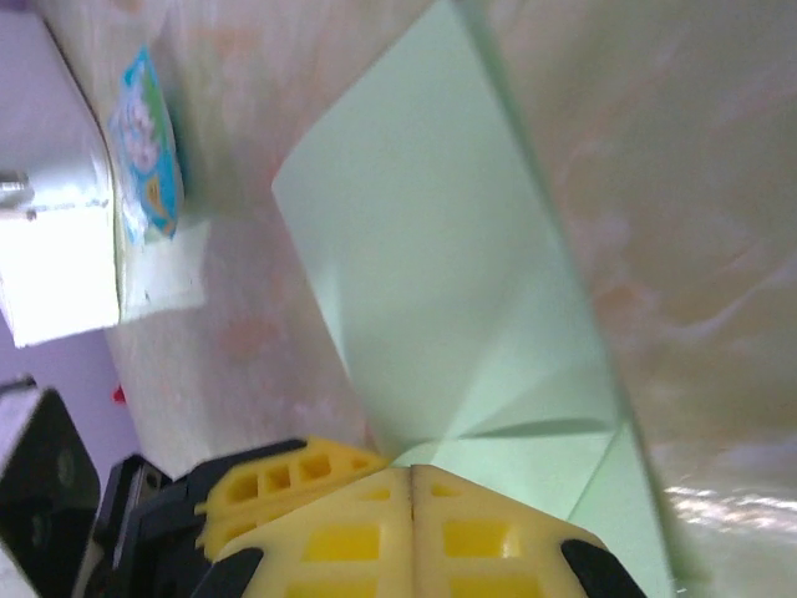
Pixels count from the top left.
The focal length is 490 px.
up-down alignment to the thin pale mint-green paper sheet at (421, 223), tool frame (inches): up 1.4
forward TCP travel left to the thin pale mint-green paper sheet at (421, 223) (inches): 2.4
